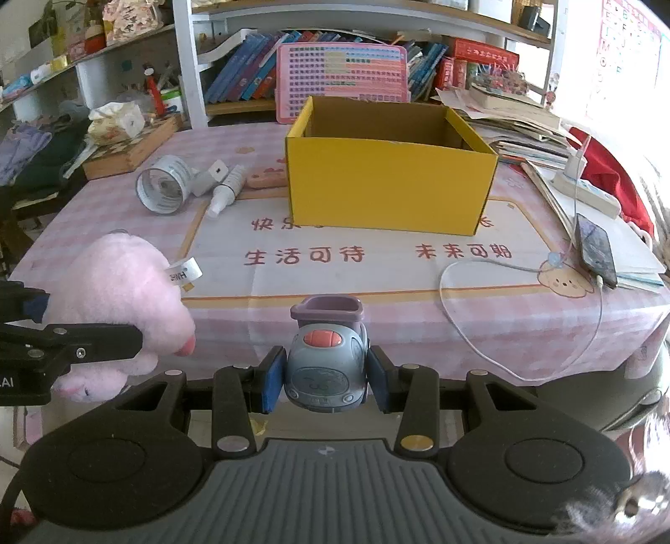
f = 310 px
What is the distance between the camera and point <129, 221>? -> 0.412 meters
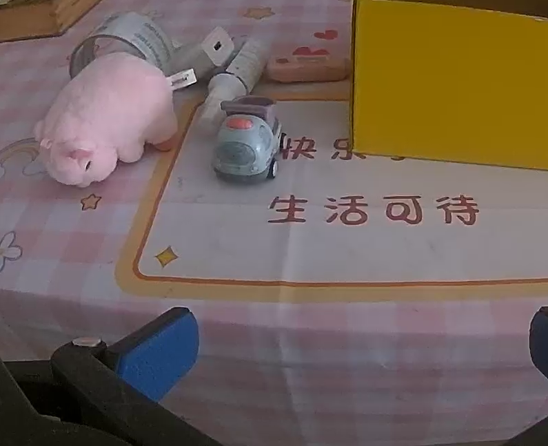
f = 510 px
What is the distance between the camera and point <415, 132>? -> 0.338 meters
